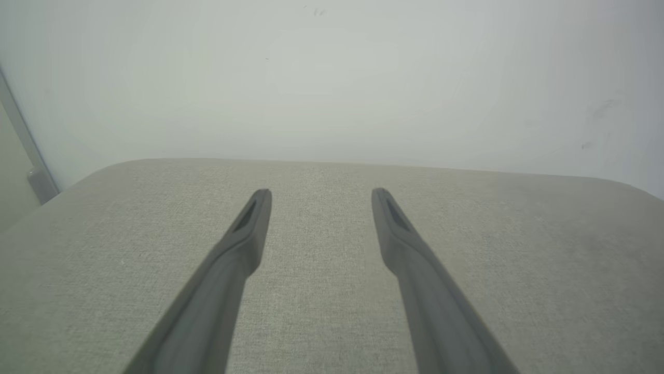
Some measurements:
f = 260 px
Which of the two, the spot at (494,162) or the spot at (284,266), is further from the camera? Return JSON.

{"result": "spot at (494,162)"}

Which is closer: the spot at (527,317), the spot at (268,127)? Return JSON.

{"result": "spot at (527,317)"}

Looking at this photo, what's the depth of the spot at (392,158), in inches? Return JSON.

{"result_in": 26.2}

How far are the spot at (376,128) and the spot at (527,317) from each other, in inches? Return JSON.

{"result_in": 18.8}

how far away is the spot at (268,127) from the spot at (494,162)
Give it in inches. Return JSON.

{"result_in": 23.7}

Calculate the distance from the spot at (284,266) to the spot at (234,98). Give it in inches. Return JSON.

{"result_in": 18.0}

